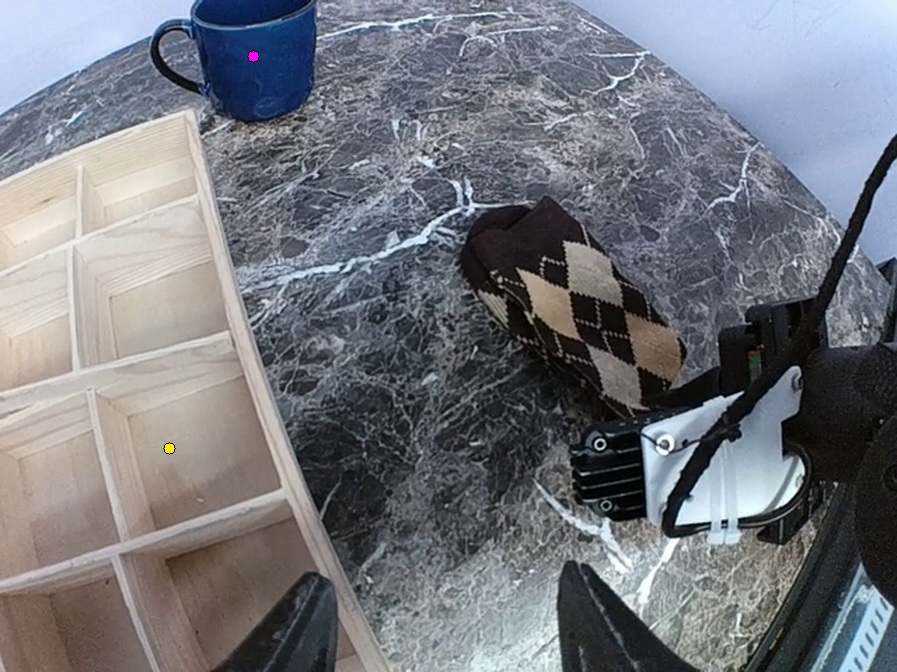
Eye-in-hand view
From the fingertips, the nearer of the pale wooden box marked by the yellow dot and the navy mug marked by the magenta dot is the pale wooden box.
